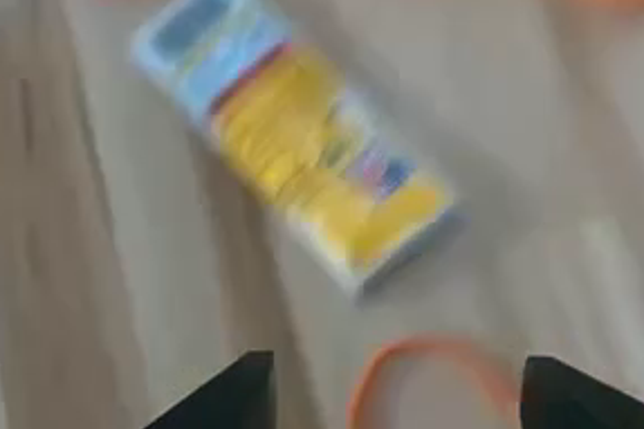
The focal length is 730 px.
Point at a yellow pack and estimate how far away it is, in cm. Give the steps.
Pixel: (290, 124)
Endpoints: (241, 173), (342, 78)
Size in pixels = √((342 - 241)² + (173 - 78)²) = 139 px
Physical size ≈ 3.7 cm
Distance from the camera = focal length × physical size / size in pixels = 730 × 3.7 / 139 = 19.4 cm
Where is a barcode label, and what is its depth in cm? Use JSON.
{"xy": [205, 7], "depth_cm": 20.1}
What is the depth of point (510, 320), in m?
0.19
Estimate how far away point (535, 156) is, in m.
0.19
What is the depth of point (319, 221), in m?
0.19
